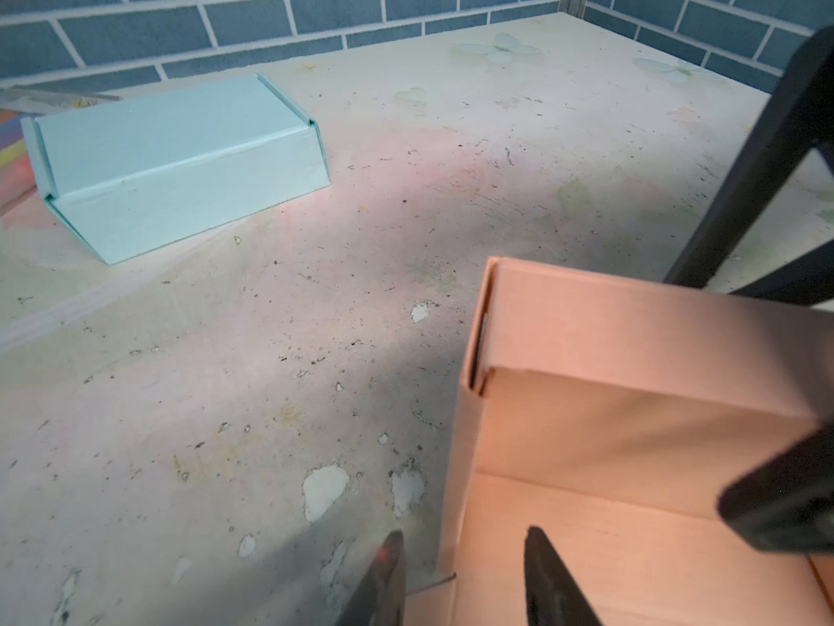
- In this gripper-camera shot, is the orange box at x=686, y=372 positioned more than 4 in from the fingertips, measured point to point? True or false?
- false
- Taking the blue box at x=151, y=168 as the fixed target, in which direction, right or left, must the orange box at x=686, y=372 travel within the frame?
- left
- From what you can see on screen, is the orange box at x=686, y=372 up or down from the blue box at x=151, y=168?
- down
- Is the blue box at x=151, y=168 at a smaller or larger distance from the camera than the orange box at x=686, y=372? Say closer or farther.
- farther
